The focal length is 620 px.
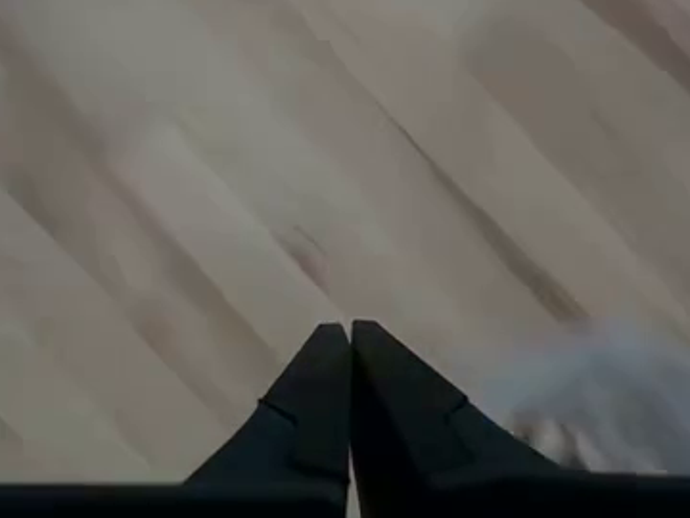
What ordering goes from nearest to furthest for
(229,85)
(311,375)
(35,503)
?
(35,503) → (311,375) → (229,85)

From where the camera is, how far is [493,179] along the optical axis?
0.347 metres

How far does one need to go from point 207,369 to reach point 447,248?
14.8 cm

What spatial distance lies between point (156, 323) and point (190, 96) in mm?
128

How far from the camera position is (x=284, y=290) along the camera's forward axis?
34.5 cm

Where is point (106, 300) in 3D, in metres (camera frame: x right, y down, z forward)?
(-0.135, 0.023, 0.341)

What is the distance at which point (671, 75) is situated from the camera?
34.8 centimetres

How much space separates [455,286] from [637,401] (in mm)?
115

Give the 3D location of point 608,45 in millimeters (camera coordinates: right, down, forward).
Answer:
(140, -115, 346)

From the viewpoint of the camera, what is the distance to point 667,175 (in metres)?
0.351

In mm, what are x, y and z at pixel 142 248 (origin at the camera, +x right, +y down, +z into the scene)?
(-114, -6, 340)

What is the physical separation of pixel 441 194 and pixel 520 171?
44 mm

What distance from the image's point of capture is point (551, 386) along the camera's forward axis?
13.92 inches

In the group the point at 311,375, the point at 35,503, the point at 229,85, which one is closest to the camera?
the point at 35,503

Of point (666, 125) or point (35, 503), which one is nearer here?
point (35, 503)

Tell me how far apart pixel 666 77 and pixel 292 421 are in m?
0.349

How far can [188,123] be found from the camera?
1.108ft

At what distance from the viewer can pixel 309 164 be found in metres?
0.342

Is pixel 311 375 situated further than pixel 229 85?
No

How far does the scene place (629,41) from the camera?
347mm

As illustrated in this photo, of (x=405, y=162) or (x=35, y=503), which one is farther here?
(x=405, y=162)

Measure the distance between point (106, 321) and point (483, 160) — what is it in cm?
22.7

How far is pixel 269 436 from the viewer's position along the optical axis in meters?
0.065
